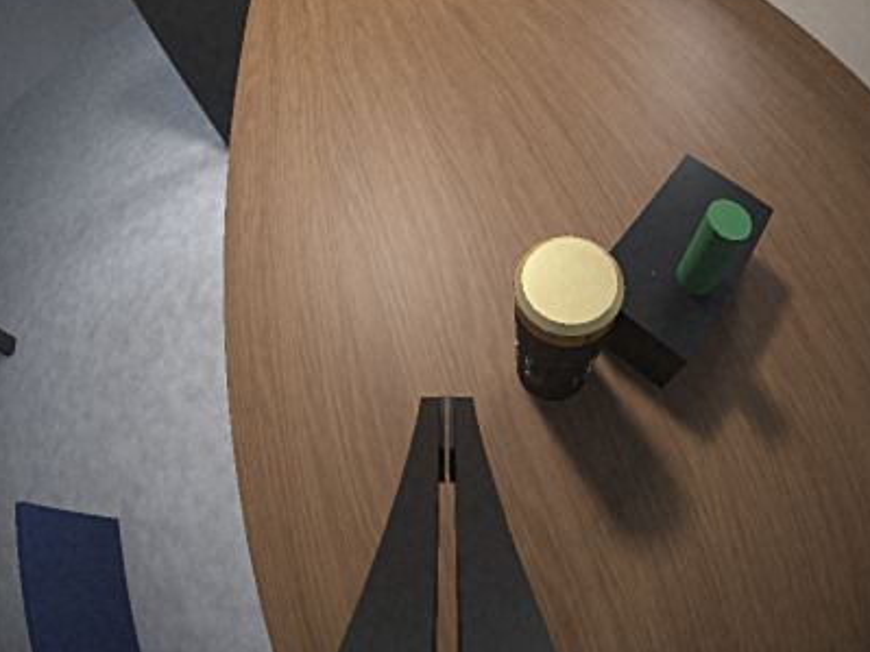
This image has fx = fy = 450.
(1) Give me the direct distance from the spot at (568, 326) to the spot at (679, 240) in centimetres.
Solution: approximately 14.9 centimetres
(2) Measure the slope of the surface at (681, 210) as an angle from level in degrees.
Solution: approximately 0°
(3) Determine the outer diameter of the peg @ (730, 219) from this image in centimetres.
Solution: approximately 2.8 centimetres
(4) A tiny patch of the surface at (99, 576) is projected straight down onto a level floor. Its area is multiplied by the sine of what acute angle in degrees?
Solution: approximately 0°
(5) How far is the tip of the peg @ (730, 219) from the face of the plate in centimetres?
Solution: approximately 6.5 centimetres
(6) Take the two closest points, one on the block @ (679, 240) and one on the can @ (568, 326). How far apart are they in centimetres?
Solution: approximately 1.2 centimetres
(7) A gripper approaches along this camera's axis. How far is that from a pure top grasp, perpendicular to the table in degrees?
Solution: approximately 25°
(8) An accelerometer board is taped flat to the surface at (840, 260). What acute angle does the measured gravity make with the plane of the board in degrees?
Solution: approximately 90°
